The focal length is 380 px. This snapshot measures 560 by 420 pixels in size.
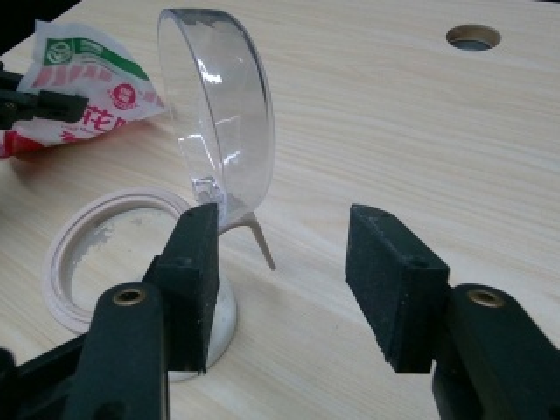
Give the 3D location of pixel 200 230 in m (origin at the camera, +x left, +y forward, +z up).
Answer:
(0.019, 0.088, -0.005)

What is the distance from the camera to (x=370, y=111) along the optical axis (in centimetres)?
34.5

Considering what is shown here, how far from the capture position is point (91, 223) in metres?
0.189

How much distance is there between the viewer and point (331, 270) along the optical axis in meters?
0.258

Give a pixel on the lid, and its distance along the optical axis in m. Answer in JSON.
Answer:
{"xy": [219, 105], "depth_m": 0.114}

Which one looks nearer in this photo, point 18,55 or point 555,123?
point 555,123

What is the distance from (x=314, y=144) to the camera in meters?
0.327

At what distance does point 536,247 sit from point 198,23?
0.248 meters

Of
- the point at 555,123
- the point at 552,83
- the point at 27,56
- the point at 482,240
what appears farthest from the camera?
the point at 27,56

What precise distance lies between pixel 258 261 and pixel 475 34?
335mm

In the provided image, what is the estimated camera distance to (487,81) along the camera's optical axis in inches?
13.87

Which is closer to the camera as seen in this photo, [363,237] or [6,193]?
[363,237]

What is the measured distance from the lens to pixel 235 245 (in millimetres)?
276

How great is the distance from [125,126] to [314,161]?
0.195 metres

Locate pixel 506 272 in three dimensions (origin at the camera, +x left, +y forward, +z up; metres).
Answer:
(-0.140, 0.246, -0.039)

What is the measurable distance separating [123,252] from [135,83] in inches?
5.88

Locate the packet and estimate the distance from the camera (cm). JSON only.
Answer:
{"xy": [81, 83], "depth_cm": 30.0}

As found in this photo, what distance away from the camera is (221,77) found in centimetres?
11.3

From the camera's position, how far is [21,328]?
0.829 ft
